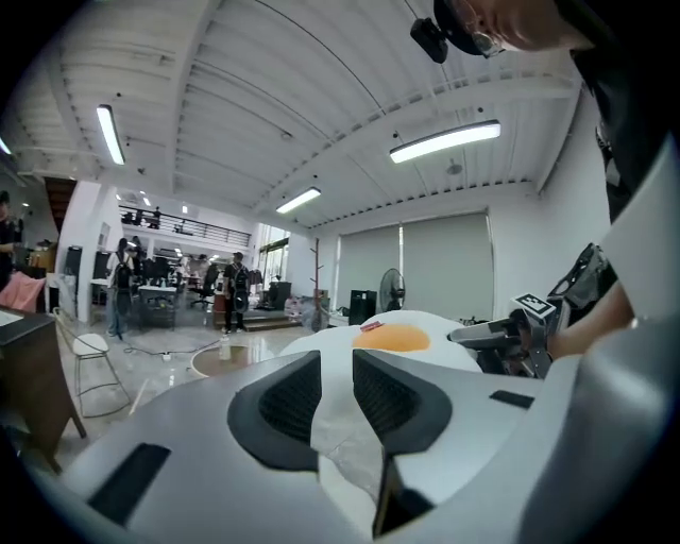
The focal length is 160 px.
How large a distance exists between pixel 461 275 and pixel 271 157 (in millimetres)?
3729

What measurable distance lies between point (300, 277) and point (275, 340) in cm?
253.6

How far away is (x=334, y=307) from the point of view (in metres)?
4.28

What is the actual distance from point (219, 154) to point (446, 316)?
4654mm

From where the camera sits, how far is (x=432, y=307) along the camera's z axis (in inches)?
107.68

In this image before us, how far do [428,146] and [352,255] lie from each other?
121.54 inches

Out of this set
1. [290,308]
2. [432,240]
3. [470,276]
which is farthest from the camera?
[290,308]

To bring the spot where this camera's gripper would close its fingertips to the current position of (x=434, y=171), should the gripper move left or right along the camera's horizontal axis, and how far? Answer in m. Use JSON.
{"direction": "right", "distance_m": 1.539}

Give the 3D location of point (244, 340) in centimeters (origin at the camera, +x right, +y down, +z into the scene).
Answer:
(-162.5, 121.7, 252.7)

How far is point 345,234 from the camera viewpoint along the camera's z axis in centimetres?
435.5

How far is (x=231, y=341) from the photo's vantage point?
236.5 centimetres

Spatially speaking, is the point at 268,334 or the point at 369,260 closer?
the point at 268,334

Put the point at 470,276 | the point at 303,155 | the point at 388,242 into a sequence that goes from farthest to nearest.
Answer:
the point at 388,242 > the point at 470,276 > the point at 303,155

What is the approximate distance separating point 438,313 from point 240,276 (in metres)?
3.84

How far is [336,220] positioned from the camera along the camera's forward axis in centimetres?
434.3

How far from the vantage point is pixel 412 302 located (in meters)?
3.01

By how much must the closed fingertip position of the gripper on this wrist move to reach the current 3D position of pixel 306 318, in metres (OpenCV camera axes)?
(-0.748, 1.105, 3.849)

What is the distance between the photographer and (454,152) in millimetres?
1564

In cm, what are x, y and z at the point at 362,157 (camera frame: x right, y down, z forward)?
(39.2, -165.8, 199.4)

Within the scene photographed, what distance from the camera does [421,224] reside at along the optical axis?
10.037 ft

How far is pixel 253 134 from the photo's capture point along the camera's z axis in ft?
5.03

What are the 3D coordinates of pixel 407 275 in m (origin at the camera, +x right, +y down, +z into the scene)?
(1.495, 0.059, 3.162)

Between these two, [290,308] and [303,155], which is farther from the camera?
[290,308]

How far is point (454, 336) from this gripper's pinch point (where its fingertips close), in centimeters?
17.0

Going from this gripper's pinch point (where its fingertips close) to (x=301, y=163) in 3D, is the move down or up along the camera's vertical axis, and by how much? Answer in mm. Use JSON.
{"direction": "up", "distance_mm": 1752}

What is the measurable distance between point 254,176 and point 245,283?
200.5cm

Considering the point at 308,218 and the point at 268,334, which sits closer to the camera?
the point at 268,334
